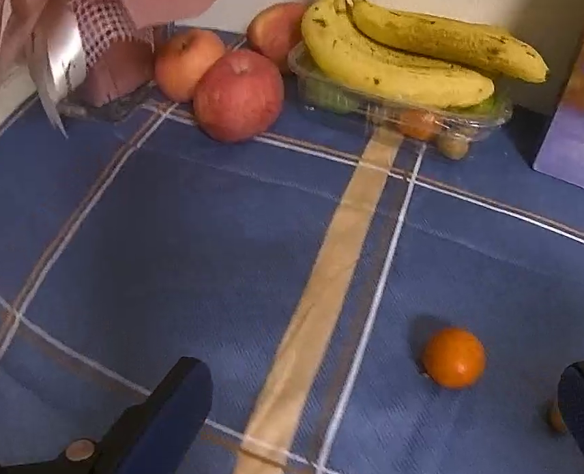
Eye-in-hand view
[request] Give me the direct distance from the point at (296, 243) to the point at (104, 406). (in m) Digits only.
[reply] 0.167
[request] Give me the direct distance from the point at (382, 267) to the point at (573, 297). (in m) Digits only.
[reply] 0.144
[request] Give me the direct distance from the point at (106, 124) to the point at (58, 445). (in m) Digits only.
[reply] 0.284
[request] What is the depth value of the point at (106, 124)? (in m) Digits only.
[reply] 0.369
